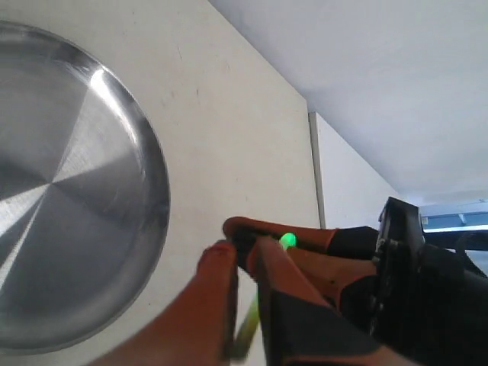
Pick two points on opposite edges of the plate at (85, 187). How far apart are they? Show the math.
True span: about 24.4 cm
Opposite edges: (84, 52), (84, 338)
Span in the image = 338 - 52 = 286 px
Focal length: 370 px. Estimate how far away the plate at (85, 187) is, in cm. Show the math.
Distance from the camera = focal length * true span / span in the image = 370 * 24.4 / 286 = 31.6 cm
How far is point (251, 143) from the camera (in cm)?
61.5
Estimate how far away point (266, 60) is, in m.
0.742
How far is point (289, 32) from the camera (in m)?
0.688
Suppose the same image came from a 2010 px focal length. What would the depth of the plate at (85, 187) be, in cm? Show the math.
Distance from the camera = focal length * true span / span in the image = 2010 * 24.4 / 286 = 171.5 cm
